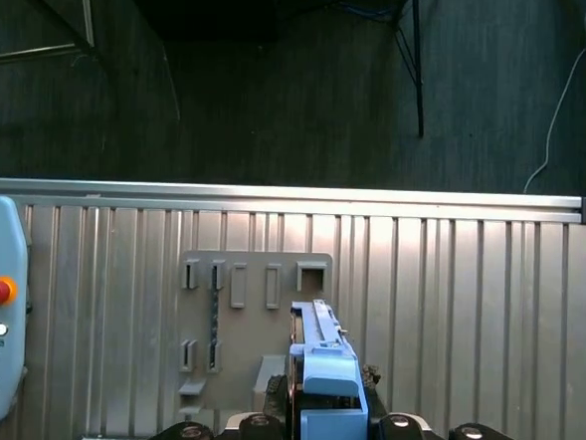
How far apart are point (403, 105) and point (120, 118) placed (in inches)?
38.95

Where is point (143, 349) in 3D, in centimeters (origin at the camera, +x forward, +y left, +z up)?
(54.4, 20.8, -18.1)

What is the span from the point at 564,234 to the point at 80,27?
1599 millimetres

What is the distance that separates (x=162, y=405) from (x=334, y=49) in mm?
1241

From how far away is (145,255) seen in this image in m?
0.550

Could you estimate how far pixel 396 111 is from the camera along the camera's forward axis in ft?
4.468

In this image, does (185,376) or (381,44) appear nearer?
(185,376)

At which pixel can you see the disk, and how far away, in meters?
(325, 364), 0.128 meters

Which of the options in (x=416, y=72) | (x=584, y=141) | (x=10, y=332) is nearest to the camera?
(x=10, y=332)

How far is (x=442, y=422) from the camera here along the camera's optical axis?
0.533 metres

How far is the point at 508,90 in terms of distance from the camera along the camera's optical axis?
4.469 ft

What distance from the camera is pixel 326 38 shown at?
1381mm

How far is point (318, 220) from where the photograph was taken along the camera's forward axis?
54.9cm

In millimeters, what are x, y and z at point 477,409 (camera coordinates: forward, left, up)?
(533, -254, -262)

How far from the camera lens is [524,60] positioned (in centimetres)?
136.9

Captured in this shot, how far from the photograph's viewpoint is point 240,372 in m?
0.532

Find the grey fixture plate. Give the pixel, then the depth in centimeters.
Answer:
(257,312), 53.2 centimeters

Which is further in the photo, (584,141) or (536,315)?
(584,141)

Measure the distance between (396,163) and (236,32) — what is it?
0.705 m
